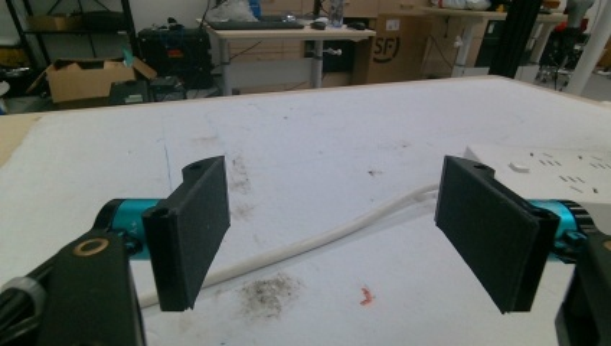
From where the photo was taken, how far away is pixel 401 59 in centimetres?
263.9

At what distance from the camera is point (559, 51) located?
2.20 metres

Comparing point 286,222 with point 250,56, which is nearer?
point 286,222

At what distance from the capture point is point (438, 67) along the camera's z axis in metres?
2.66

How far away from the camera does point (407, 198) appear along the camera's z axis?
0.24m

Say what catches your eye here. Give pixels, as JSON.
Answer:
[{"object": "cable", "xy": [317, 241]}]

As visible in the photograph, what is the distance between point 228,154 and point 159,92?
1477 mm

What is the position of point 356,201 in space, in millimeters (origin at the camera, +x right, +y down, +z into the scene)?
(41, 23, 251)

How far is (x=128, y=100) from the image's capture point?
4.532 ft

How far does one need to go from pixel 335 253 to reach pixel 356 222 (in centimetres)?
2.9

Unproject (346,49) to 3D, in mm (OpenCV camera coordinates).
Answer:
(338, -1024, 2595)

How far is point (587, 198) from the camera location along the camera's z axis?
0.21 m

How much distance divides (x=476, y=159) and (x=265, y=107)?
0.27 m

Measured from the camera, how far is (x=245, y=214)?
0.758 ft

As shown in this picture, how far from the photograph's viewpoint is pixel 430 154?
0.33 meters

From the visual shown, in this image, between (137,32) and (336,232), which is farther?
(137,32)

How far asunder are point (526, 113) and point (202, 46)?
2.47 m

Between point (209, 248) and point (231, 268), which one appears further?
point (231, 268)
